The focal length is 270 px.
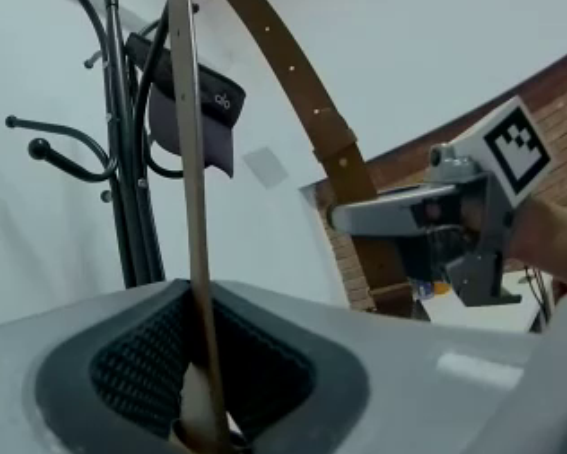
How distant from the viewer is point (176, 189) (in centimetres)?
79.3

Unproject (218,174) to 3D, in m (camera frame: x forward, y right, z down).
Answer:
(1.053, -0.256, -0.204)

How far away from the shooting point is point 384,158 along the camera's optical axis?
1.436 m

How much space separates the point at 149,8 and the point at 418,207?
1259 mm

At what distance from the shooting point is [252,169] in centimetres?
136.8

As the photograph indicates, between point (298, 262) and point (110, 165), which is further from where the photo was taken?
point (298, 262)

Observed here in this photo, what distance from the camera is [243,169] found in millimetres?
1282

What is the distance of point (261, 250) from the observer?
1.211 m

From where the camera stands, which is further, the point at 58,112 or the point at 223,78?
the point at 58,112

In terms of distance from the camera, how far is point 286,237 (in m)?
1.440

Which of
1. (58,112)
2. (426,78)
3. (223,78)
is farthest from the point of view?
(426,78)

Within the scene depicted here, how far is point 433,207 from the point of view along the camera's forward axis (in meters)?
0.229

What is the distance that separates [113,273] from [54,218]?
18.2 cm

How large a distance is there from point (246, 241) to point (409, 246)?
2.989 ft

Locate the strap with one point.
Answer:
(196, 198)

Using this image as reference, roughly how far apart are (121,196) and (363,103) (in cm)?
133.7

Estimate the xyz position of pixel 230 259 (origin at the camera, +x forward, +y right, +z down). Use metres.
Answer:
(0.978, -0.183, 0.119)

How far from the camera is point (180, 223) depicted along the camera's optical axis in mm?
774
